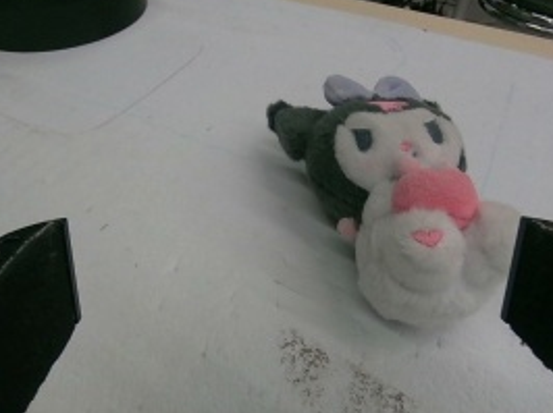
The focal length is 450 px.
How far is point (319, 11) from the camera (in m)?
0.369
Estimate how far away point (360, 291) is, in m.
0.182
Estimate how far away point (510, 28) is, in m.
0.894
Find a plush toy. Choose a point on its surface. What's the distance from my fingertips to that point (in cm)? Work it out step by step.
Where the fingertips would meet: at (276, 243), depth ≈ 11.2 cm
Plush toy: at (393, 196), depth ≈ 15.3 cm
Forward = object depth - fingertip depth = 15.3 - 11.2 = 4.1 cm
Right of the fingertips ≈ 4.3 cm
Down from the fingertips ≈ -1.4 cm
Distance = √(forward² + right² + down²) = √(4.1² + 4.3² + (-1.4)²) = 6.1 cm
